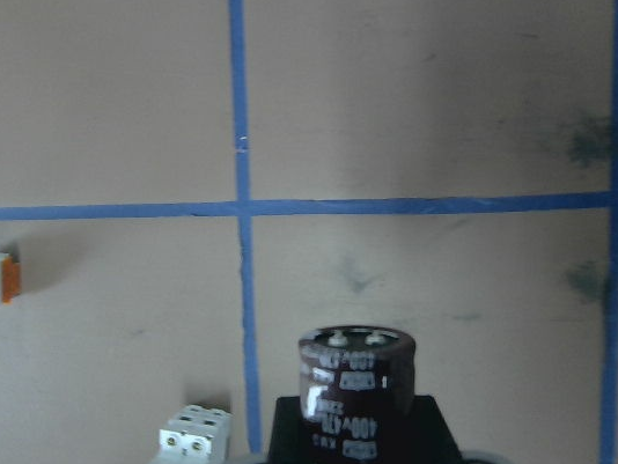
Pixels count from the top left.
1. Give the range difference of pixel [83, 262] relative to pixel [513, 80]. I need it in centimetres. A rough figure will do.
7 centimetres
2. distance from camera to pixel [613, 280]? I need it in centimetres. A rough figure will do.
34 centimetres
3. From the viewpoint of this shot, is pixel [604, 56] under 56 centimetres away? True or false?
True
4. Distance of pixel [410, 220] relative to pixel [564, 417]? I need it in centimetres. A rough figure will do.
17 centimetres
5. Estimate how far pixel [83, 262] lies from pixel [494, 68] in the physical scene. I need it in centimetres. A rough figure will do.
32 centimetres
